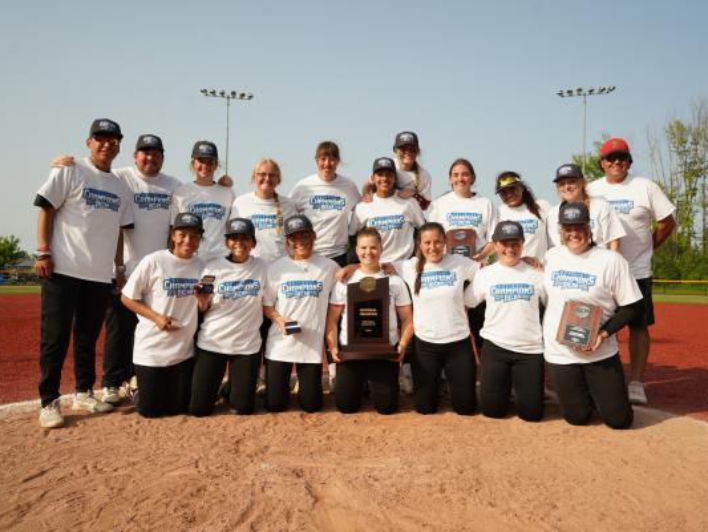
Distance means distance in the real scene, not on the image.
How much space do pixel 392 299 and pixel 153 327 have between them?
206 cm

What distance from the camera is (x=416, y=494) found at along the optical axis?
118 inches

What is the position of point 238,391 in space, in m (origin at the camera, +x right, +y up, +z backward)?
(-0.98, -1.06, -4.60)

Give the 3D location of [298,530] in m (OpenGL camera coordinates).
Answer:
(-0.27, -1.26, -2.59)

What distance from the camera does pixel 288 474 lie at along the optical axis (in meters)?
3.24

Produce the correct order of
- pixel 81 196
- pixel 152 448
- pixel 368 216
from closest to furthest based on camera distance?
pixel 152 448, pixel 81 196, pixel 368 216

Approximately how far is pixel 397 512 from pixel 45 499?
1.89m

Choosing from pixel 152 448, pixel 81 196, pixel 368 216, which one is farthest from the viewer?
pixel 368 216

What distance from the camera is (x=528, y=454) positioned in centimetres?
363

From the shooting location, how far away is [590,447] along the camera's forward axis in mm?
3769

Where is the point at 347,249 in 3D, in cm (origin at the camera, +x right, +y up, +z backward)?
(-7, 17, -568)

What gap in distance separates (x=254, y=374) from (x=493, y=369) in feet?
6.70

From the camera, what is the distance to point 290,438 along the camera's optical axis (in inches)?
157

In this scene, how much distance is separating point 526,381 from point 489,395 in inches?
13.0

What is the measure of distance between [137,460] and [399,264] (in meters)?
2.82

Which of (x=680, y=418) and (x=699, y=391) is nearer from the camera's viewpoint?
(x=680, y=418)

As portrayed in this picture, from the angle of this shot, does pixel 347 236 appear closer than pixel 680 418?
No

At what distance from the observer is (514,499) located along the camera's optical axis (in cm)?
294

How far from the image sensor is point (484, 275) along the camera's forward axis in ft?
15.6

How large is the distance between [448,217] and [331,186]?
1.23 meters

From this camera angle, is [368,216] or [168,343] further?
[368,216]

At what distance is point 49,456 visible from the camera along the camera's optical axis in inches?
141

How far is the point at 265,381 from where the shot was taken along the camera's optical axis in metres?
5.18
